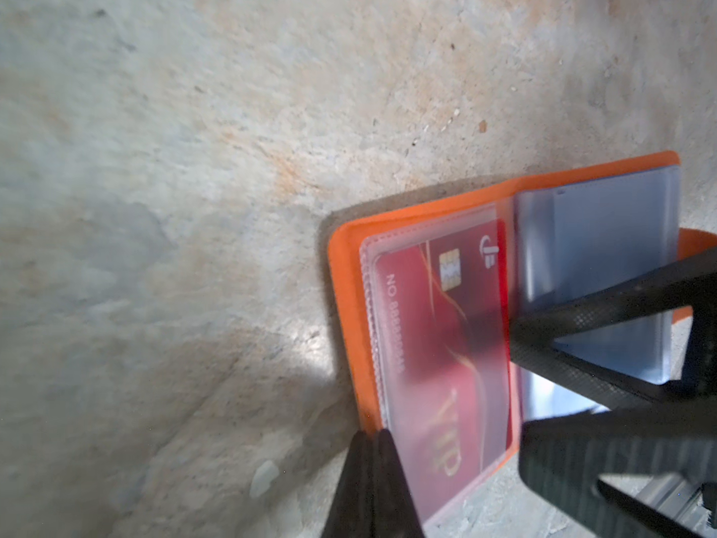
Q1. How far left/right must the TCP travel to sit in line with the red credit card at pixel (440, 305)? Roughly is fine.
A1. Right 2 cm

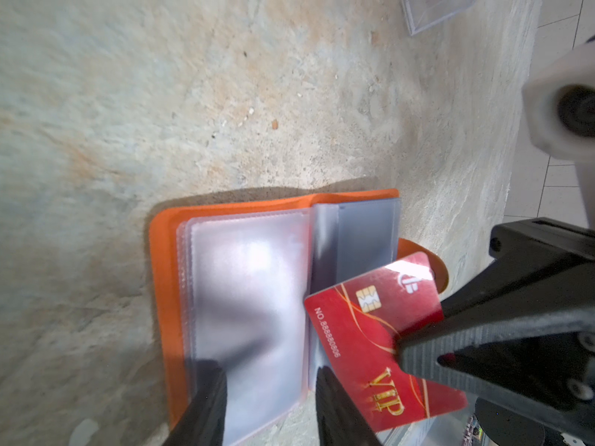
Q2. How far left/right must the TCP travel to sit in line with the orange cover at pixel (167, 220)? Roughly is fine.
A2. Left 3 cm

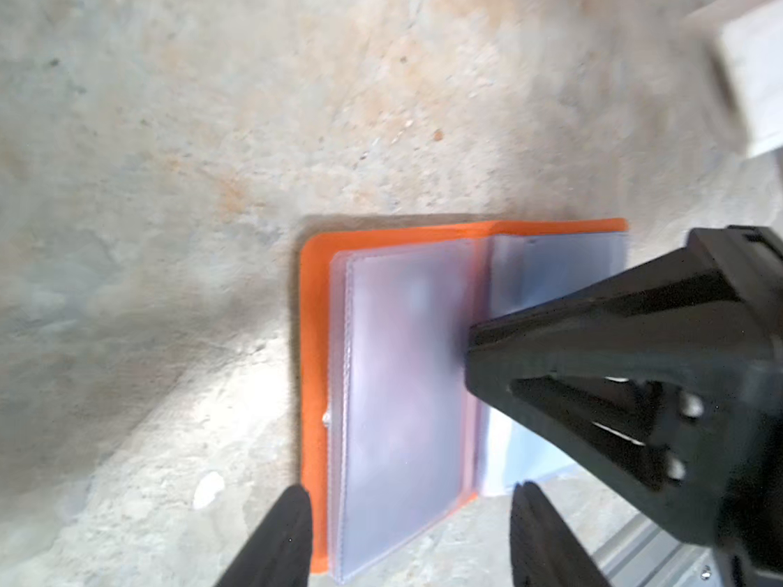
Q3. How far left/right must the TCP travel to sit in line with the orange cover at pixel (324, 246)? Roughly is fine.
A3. Left 2 cm

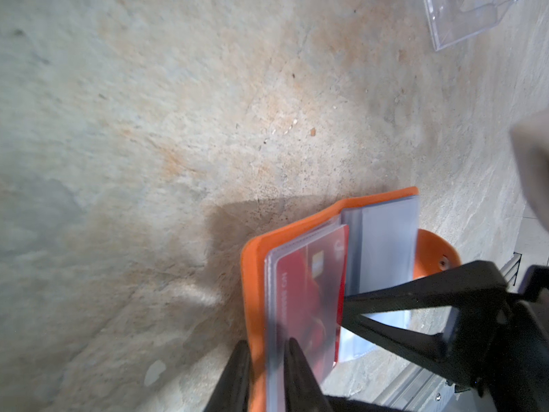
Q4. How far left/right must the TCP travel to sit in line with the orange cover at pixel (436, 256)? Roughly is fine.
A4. Right 12 cm

